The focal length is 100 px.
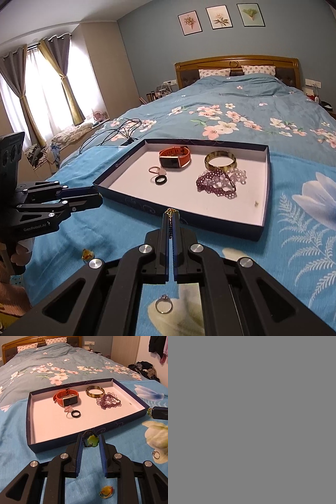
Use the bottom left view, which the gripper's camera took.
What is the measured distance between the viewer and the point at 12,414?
0.23 m

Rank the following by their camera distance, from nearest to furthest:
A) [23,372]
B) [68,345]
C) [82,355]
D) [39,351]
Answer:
[23,372], [82,355], [39,351], [68,345]

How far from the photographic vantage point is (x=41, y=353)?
1290 mm

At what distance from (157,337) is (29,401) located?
5.950 ft

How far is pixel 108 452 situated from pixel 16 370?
0.98 m

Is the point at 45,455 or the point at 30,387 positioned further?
the point at 30,387

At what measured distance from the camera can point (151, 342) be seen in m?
0.97

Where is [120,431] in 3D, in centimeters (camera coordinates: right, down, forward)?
(8.2, 2.8, 21.4)

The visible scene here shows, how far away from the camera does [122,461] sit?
2.88 inches

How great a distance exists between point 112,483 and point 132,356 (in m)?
2.27

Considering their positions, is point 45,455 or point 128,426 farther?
point 128,426

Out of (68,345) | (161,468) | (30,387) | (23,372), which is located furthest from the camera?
(68,345)

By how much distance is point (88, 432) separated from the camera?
0.408 feet

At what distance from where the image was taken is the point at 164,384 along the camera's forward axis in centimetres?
119.1

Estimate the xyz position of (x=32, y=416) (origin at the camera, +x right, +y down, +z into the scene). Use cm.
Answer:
(-13.3, -0.7, 23.6)

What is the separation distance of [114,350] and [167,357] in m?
1.47

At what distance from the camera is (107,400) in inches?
11.19

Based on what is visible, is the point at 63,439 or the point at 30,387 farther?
the point at 30,387

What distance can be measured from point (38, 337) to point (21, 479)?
229.8 centimetres

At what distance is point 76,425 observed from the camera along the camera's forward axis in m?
0.22

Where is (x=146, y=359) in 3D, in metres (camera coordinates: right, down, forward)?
(1.147, -1.101, 1.323)

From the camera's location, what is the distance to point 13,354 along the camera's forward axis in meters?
1.33

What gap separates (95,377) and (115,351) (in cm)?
215.1
